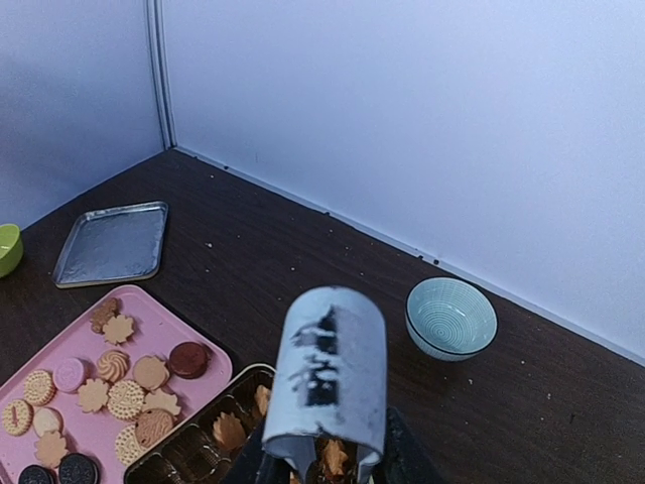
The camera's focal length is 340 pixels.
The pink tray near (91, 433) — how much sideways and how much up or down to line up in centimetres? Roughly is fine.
left 25 centimetres and down 20 centimetres

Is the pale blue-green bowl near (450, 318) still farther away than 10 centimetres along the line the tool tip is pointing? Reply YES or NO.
YES

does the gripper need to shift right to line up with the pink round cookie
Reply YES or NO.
NO

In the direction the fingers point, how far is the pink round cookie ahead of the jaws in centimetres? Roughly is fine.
around 14 centimetres

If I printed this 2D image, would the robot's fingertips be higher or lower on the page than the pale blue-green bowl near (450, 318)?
lower

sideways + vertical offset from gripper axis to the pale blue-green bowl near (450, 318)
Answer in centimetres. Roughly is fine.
right 15 centimetres and down 16 centimetres

